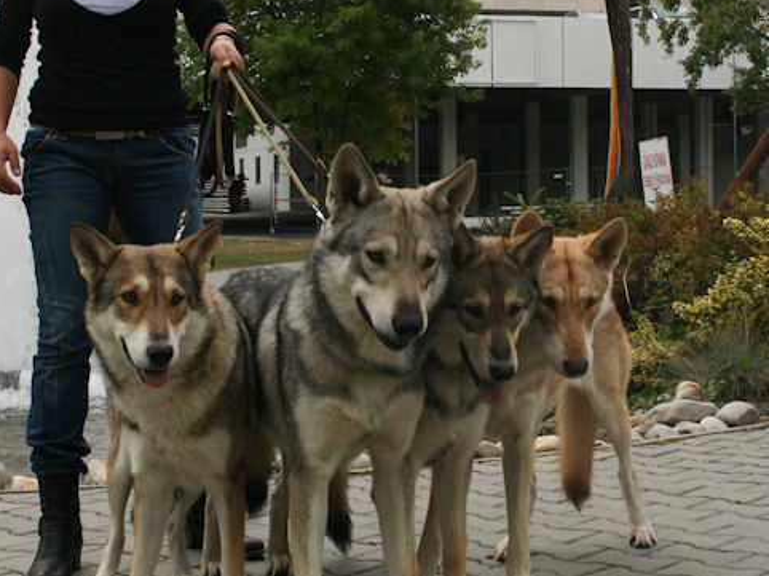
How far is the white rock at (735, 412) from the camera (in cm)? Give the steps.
Endpoints: (716, 417), (758, 411)
Physical span ≈ 30.2 cm
Span in the image = √((758 - 716)² + (417 - 411)²) = 42 px
Focal length ≈ 1090 px
Distance = focal length × physical span / span in the image = 1090 × 30.2 / 42 = 783.8 cm
